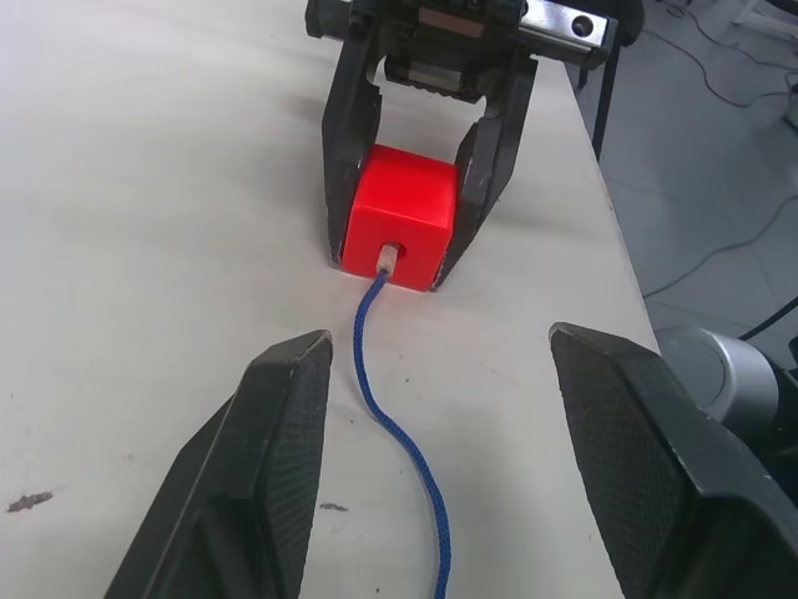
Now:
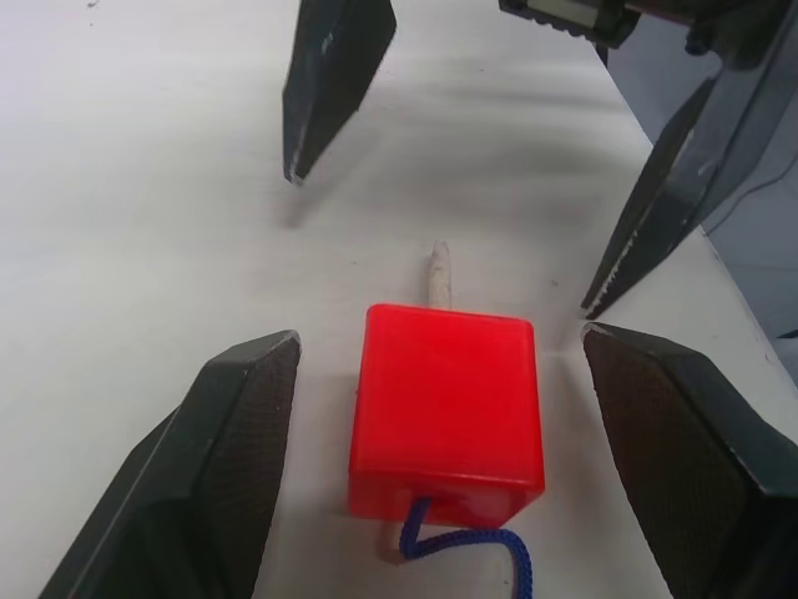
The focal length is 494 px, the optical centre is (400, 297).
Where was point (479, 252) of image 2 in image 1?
hidden
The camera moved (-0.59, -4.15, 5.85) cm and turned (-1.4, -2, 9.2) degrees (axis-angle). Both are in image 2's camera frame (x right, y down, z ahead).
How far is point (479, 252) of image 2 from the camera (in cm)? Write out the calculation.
Same point in image 1: hidden, so can't triangulate
Estimated depth ≈ 13.0 cm
